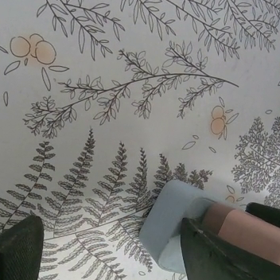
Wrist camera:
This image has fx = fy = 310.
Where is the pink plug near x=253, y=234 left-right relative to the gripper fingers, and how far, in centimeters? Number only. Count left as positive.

-5.8

